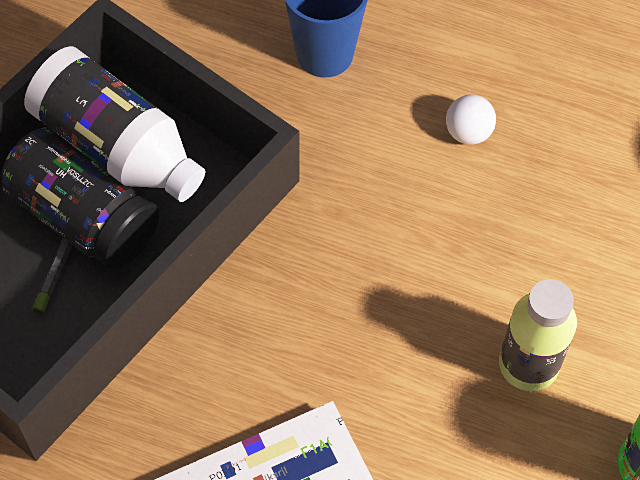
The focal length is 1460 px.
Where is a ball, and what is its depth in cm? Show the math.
Location: (470, 119)
Edges: (446, 120), (495, 120)
Span in the image = 495 - 446 = 49 px
Real span ≈ 3.9 cm
Depth = focal length · real span / span in the image = 1460 · 3.9 / 49 = 116.2 cm
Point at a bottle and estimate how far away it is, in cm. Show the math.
Location: (538, 336)
Edges: (509, 323), (568, 345)
Span in the image = √((568 - 509)² + (345 - 323)²) = 63 px
Real span ≈ 4.3 cm
Depth = focal length · real span / span in the image = 1460 · 4.3 / 63 = 99.7 cm
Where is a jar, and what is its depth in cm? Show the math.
Location: (79, 199)
Edges: (9, 153), (146, 244)
Span in the image = √((146 - 9)² + (244 - 153)²) = 164 px
Real span ≈ 12.3 cm
Depth = focal length · real span / span in the image = 1460 · 12.3 / 164 = 109.5 cm
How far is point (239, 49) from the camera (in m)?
1.218
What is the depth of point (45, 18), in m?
1.231
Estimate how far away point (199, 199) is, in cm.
114.7
